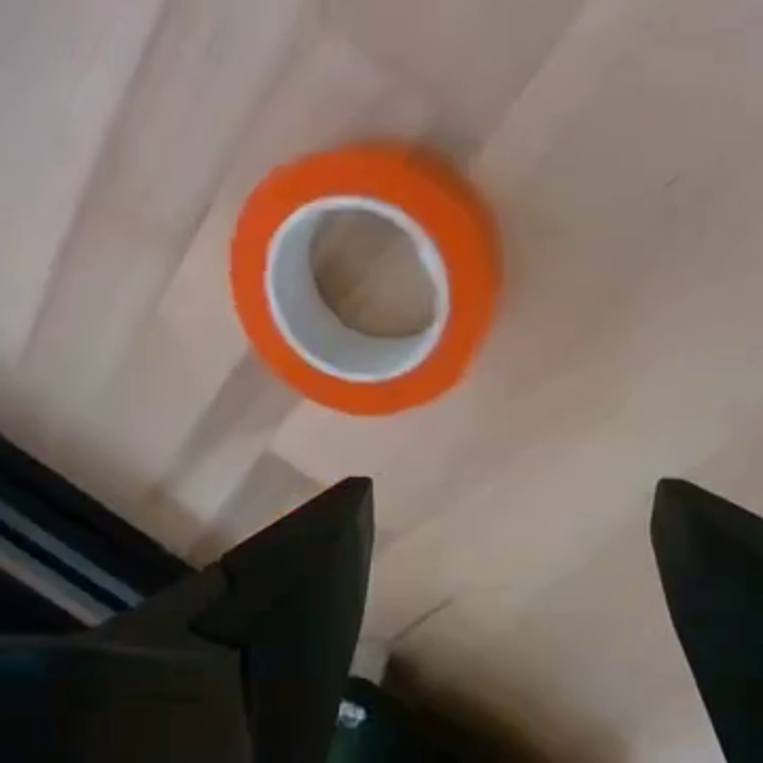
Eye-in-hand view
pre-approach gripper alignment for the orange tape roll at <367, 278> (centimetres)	left 3.1 and up 2.2
